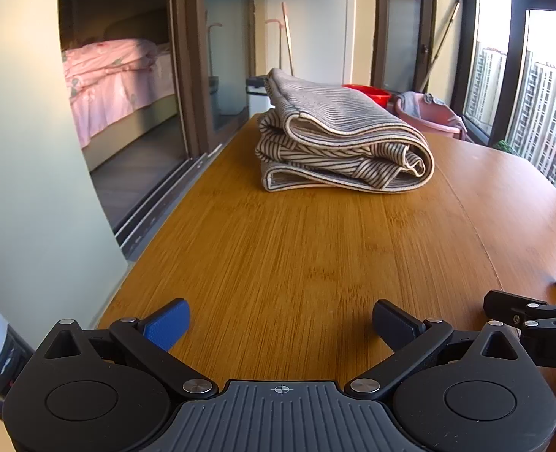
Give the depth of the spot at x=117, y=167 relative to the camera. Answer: Roughly 137.9 centimeters.
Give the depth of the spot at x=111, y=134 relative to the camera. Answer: Roughly 136.3 centimeters.
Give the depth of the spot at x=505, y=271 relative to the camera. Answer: Roughly 16.9 centimeters.
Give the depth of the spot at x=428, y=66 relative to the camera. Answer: Roughly 155.5 centimeters.
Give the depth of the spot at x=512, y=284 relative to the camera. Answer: Roughly 15.8 centimeters.
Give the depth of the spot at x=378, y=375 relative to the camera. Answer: Roughly 6.3 centimeters.
